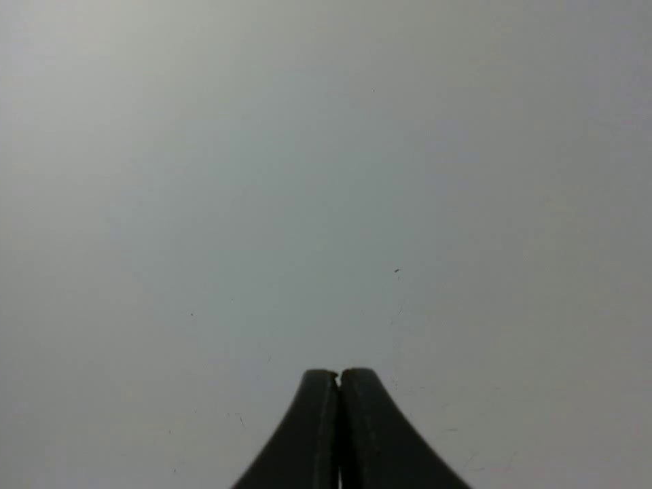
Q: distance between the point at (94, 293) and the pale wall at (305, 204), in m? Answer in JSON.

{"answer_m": 0.250}

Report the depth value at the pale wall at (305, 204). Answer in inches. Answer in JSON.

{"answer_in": 23.2}

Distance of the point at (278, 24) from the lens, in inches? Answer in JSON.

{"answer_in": 23.4}

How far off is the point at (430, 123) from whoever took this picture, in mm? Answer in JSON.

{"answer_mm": 562}

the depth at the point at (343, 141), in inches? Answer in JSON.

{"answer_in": 22.8}

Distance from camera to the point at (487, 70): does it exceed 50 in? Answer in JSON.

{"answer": false}

